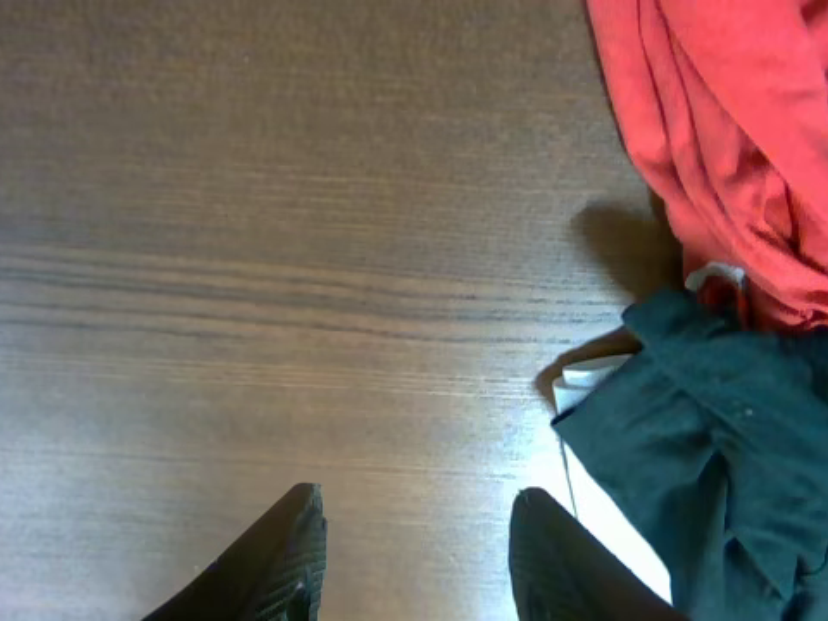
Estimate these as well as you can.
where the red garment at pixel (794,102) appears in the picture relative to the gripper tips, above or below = above
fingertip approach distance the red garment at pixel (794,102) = 5 in
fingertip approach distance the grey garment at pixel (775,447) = 4 in
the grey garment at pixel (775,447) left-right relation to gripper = right
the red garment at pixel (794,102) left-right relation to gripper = right
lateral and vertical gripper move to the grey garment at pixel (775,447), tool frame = right by 6 in and down by 3 in
